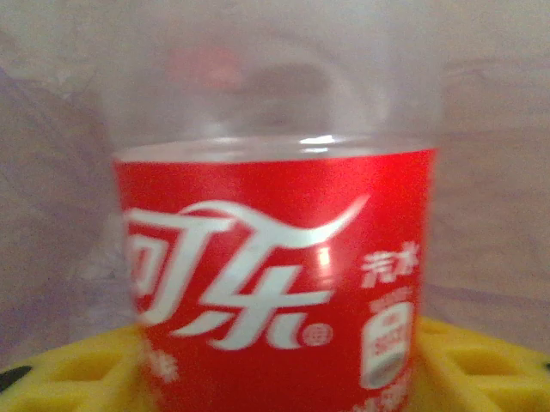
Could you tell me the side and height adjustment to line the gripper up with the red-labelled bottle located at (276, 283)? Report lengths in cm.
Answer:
Left by 0.1cm, up by 3.7cm.
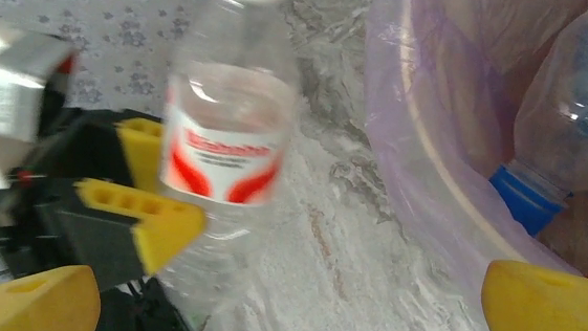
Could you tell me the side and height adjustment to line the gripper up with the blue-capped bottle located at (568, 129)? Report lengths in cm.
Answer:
Right by 11.4cm, up by 0.2cm.
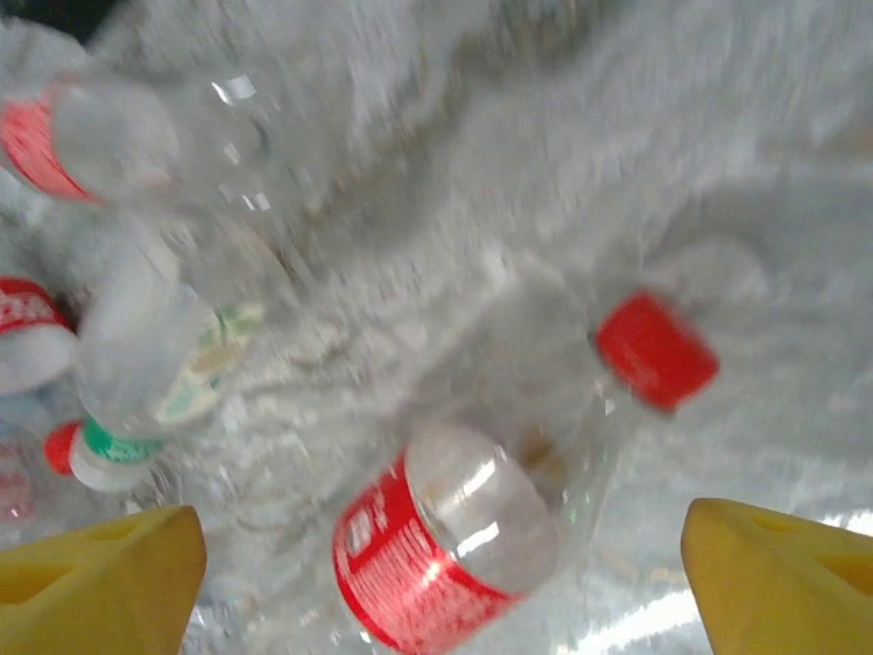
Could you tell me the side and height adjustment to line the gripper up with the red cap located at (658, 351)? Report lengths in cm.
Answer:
Right by 5.6cm, up by 0.8cm.
